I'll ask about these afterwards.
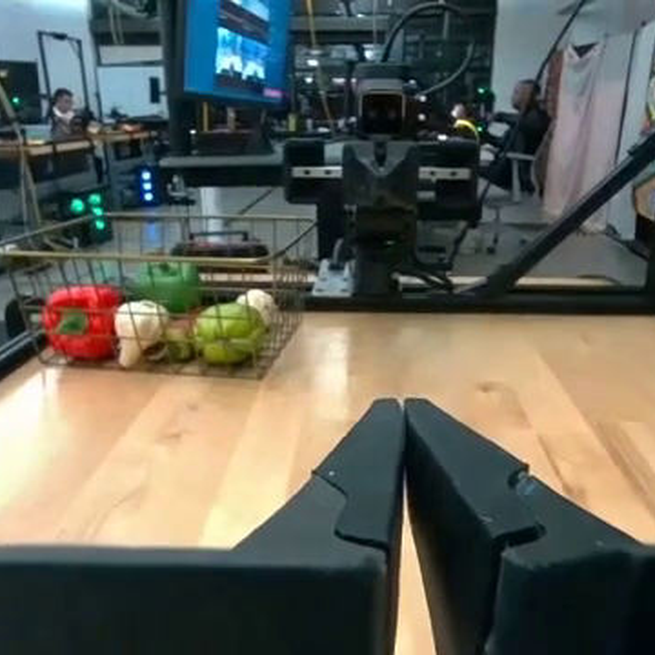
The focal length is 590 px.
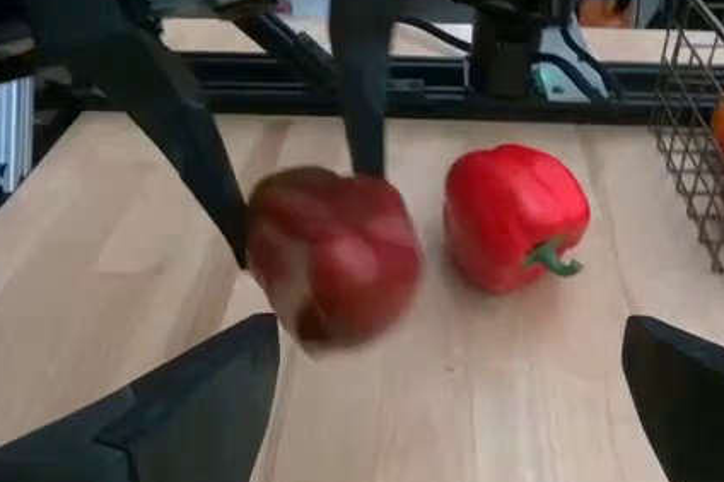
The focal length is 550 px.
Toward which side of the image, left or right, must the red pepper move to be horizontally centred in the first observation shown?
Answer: right
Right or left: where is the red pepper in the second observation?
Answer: right
